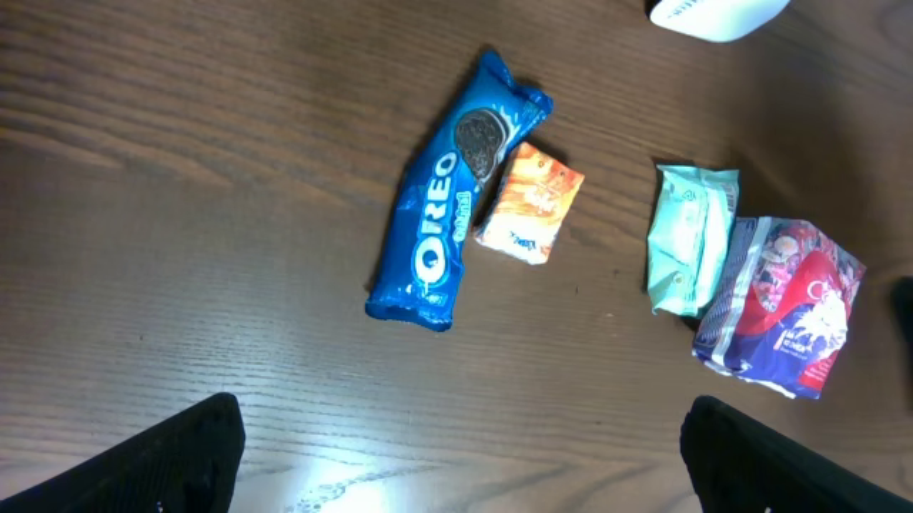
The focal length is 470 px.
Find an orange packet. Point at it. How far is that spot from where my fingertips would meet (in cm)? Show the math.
Where the fingertips would meet: pixel (455, 421), depth ≈ 9.5 cm
Orange packet: pixel (539, 184), depth ≈ 31.4 cm
Forward = object depth − fingertip depth = 31.4 − 9.5 = 21.9 cm
Right of the fingertips ≈ 5.5 cm
Down from the fingertips ≈ -8.3 cm
Distance = √(forward² + right² + down²) = √(21.9² + 5.5² + (-8.3)²) = 24.1 cm
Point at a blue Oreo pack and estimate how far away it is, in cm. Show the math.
Location: (500, 111)
Opposite edges: (396, 319), (510, 75)
Span in the image = √((510 − 396)² + (319 − 75)²) = 269 px
Actual span ≈ 18.4 cm
Distance from the camera = focal length × actual span / span in the image = 470 × 18.4 / 269 = 32.1 cm
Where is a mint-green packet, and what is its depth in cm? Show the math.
Location: (699, 194)
Opposite edges: (679, 314), (700, 168)
Span in the image = √((700 − 679)² + (314 − 168)²) = 148 px
Actual span ≈ 12.0 cm
Distance from the camera = focal length × actual span / span in the image = 470 × 12.0 / 148 = 38.1 cm
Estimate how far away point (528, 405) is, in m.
0.364
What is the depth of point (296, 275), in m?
0.307
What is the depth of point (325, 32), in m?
0.299
